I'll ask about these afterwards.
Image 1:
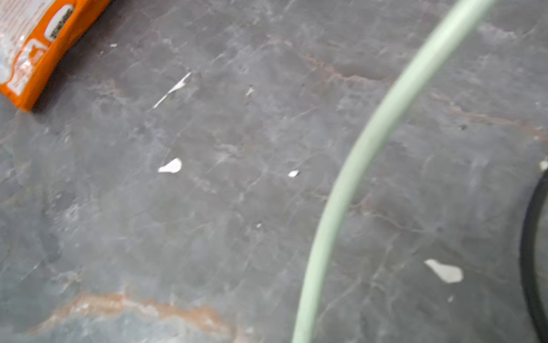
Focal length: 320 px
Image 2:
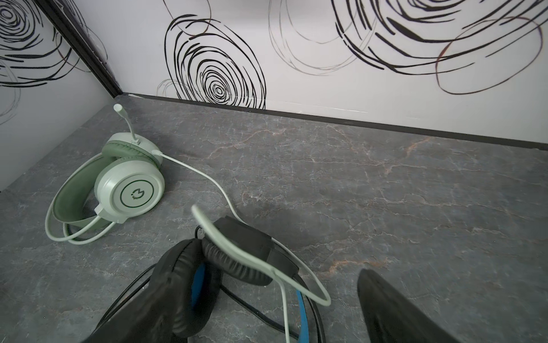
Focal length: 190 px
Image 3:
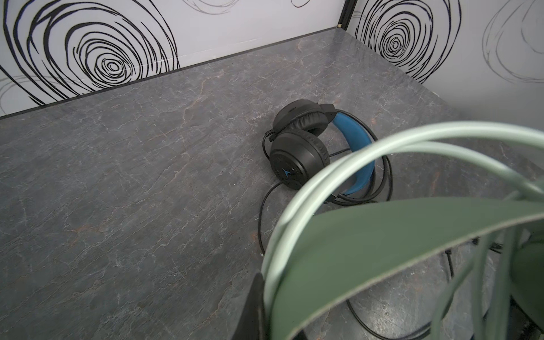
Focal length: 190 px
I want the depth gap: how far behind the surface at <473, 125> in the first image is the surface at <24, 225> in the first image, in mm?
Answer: 22 mm.
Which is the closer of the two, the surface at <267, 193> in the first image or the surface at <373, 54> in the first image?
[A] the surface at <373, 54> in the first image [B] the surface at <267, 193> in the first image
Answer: [B] the surface at <267, 193> in the first image
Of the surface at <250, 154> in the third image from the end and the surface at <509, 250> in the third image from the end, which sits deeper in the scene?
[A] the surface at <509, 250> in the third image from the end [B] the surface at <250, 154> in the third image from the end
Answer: [B] the surface at <250, 154> in the third image from the end
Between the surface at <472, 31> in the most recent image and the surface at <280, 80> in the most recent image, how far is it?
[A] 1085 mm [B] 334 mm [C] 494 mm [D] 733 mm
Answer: [C] 494 mm
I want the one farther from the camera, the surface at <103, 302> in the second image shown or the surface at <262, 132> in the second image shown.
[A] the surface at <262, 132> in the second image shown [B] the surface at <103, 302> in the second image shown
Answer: [A] the surface at <262, 132> in the second image shown
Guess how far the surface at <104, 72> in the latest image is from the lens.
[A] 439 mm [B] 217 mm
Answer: [A] 439 mm
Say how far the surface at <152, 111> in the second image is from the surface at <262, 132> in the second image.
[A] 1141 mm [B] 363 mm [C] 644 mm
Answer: [B] 363 mm
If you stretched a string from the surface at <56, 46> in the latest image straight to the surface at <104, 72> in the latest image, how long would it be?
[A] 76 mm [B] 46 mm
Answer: [A] 76 mm
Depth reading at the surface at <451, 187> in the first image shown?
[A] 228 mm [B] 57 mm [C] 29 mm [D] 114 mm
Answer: [D] 114 mm
